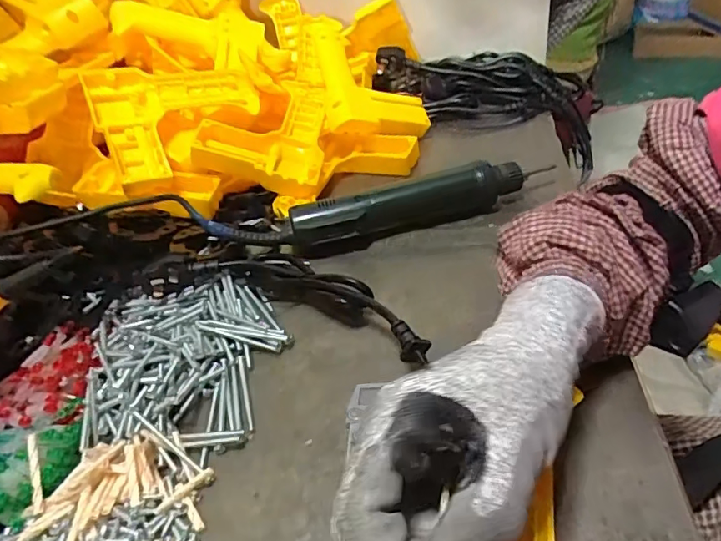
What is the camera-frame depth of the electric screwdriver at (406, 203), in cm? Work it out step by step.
Edge pixels: (290, 233), (525, 176)
Real size parallel to the image plane ≈ 21.7 cm
Size in the image = √((525 − 290)² + (233 − 176)²) = 242 px
Focal length ≈ 510 px
Distance from the camera = focal length × real size ÷ size in the image = 510 × 21.7 ÷ 242 = 45.7 cm
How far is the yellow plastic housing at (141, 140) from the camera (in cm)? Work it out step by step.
Edge pixels: (87, 105), (260, 105)
Real size parallel to the image plane ≈ 16.7 cm
Size in the image = 260 − 87 = 173 px
Distance from the camera = focal length × real size ÷ size in the image = 510 × 16.7 ÷ 173 = 49.2 cm
